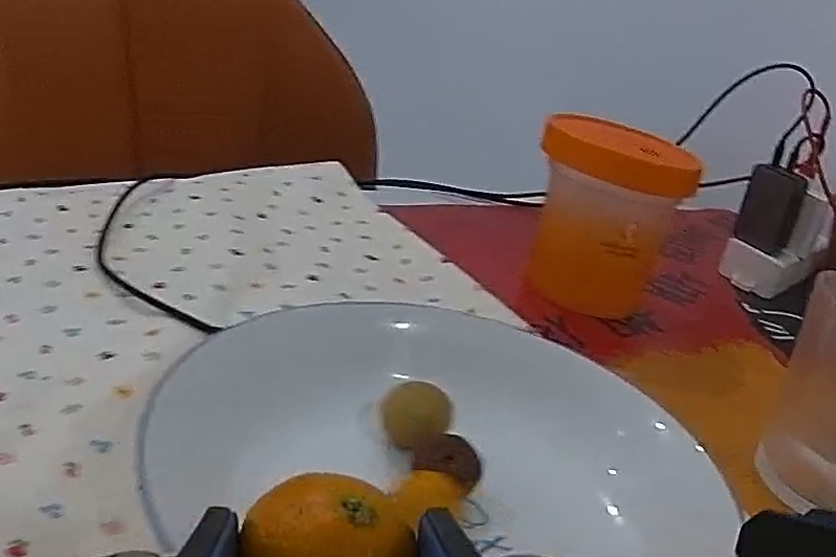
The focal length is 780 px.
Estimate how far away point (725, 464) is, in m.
0.344
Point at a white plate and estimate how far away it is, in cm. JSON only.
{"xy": [593, 481], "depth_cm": 29.3}
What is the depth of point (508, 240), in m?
0.552
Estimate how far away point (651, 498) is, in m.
0.273
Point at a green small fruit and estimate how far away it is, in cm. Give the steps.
Position in the image: (413, 409)
Edges: (383, 426), (448, 396)
Apparent size = √((448 - 383)² + (426 - 396)²) = 72 px
True size ≈ 2.7 cm
Distance = focal length · true size / apparent size = 780 · 2.7 / 72 = 29.2 cm
